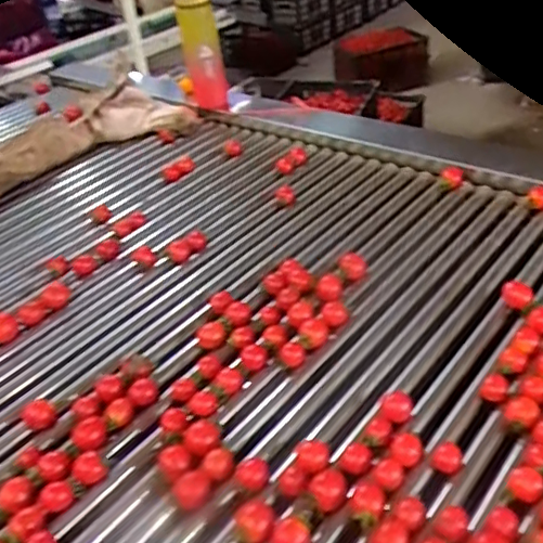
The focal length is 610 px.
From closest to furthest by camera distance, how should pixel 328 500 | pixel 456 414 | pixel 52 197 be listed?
pixel 328 500 → pixel 456 414 → pixel 52 197

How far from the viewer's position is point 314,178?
0.94 meters

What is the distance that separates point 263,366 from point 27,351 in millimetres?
276

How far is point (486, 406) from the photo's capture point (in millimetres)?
572

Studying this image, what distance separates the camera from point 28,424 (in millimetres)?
612

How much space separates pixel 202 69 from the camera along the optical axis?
1.03 m

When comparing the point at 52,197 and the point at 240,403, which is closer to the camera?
the point at 240,403

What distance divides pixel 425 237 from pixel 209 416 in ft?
1.21

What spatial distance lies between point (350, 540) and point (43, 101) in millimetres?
1078

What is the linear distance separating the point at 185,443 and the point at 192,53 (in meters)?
0.70

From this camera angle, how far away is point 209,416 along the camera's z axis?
23.57 inches

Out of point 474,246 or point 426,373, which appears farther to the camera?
point 474,246

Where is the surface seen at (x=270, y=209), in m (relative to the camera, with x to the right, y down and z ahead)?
(-0.001, -0.088, 0.878)

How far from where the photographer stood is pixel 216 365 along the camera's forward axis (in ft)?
2.14

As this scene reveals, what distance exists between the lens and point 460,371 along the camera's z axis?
2.015ft

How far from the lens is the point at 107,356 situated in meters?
0.69

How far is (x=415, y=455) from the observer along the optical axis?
526 millimetres

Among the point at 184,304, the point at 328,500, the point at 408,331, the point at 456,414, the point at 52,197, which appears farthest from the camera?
the point at 52,197

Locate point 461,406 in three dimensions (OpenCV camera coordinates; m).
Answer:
(0.179, 0.128, 0.579)

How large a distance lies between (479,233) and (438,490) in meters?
0.38

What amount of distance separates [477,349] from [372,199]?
0.31 m

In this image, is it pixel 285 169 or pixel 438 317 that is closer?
pixel 438 317

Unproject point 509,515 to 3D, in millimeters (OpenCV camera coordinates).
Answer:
(182, 187, 470)
